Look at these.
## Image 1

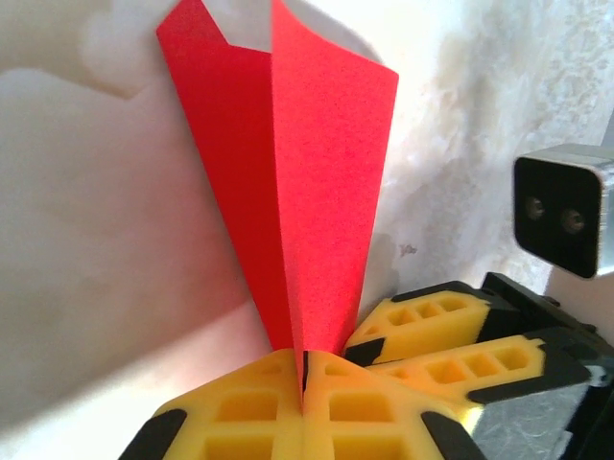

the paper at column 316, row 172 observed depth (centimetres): 10.1
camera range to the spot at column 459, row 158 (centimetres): 18.7
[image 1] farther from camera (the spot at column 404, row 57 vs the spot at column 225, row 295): spot at column 404, row 57
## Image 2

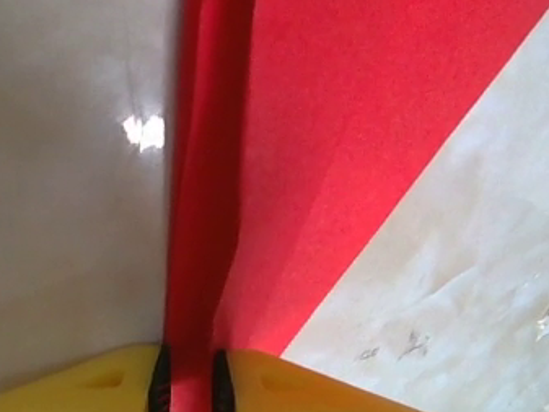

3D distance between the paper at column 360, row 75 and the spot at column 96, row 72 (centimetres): 4.0
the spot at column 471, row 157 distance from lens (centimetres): 12.3
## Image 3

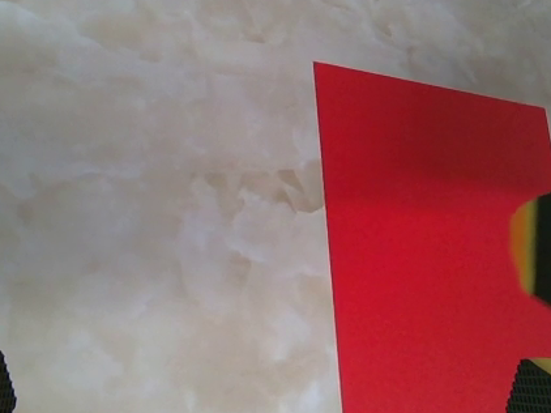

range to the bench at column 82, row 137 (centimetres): 19.8
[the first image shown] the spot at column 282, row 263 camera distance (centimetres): 9.5
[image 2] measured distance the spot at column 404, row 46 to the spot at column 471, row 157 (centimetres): 3.7
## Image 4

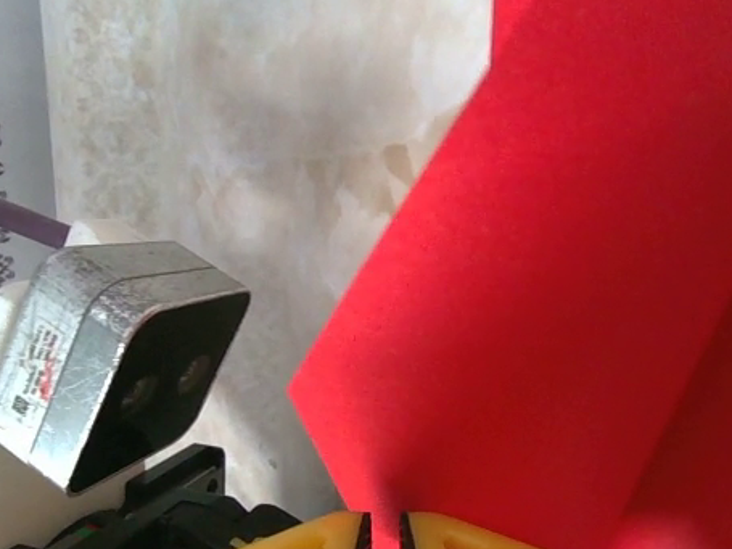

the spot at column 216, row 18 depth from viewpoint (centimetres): 22.0
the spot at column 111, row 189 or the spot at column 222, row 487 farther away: spot at column 111, row 189
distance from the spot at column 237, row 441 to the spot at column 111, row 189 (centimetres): 20.0
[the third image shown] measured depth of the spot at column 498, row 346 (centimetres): 28.7
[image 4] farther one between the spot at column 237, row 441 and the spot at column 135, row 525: spot at column 237, row 441
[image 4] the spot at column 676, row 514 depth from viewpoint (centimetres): 8.7
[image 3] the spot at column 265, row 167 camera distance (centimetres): 23.6
